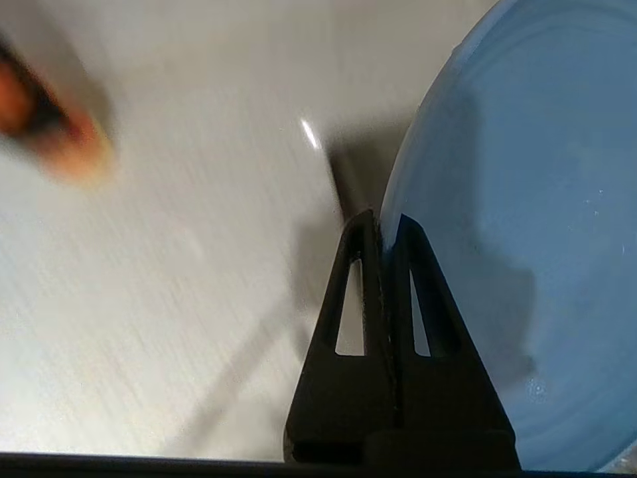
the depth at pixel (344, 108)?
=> It's about 31 cm away.
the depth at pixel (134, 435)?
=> It's about 27 cm away.
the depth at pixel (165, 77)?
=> It's about 34 cm away.
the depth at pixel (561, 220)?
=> It's about 16 cm away.
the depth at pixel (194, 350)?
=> It's about 28 cm away.
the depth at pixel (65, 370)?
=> It's about 28 cm away.
